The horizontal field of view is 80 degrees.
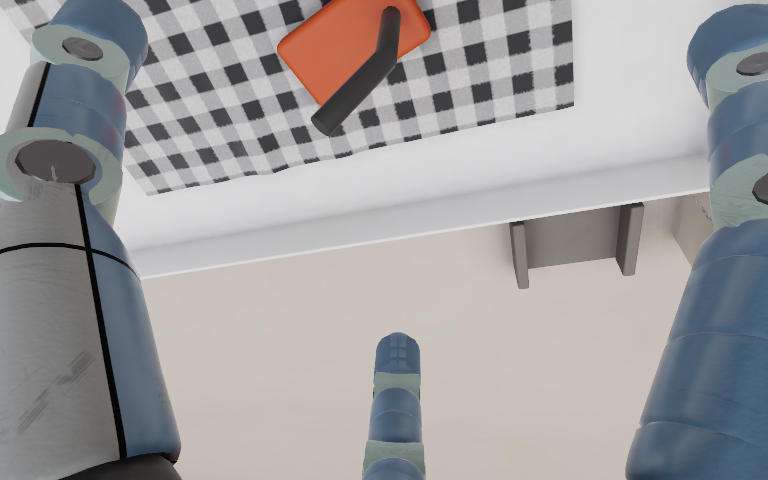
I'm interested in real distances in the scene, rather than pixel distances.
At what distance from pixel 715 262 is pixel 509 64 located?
27.6 cm

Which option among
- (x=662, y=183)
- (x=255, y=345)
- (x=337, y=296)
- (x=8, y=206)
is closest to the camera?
(x=8, y=206)

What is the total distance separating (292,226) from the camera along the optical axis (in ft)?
1.343

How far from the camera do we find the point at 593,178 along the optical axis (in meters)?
0.352

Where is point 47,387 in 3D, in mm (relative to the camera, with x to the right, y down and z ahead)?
(-37, 16, 50)

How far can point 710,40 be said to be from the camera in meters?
0.095

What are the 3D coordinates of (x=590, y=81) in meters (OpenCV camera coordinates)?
(0.143, -0.110, 0.316)

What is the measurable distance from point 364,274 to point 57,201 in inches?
15.98

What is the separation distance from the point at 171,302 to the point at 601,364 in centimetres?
51.1

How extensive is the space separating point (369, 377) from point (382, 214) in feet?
0.966

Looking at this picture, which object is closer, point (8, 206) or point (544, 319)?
point (8, 206)

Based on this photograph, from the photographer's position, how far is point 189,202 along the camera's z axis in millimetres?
410

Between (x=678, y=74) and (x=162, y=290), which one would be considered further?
(x=162, y=290)

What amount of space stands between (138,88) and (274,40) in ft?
0.370

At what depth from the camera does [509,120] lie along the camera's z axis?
33.9cm

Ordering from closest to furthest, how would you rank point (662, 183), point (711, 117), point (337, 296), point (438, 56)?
1. point (711, 117)
2. point (438, 56)
3. point (662, 183)
4. point (337, 296)

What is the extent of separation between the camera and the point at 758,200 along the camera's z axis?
0.211ft

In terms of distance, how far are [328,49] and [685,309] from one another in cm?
27.2

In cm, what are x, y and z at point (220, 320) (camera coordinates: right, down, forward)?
(-19.2, 9.4, 53.4)

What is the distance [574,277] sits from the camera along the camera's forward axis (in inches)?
17.81

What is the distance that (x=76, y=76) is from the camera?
0.270ft

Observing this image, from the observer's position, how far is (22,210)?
0.062 metres

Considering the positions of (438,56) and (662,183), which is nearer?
(438,56)
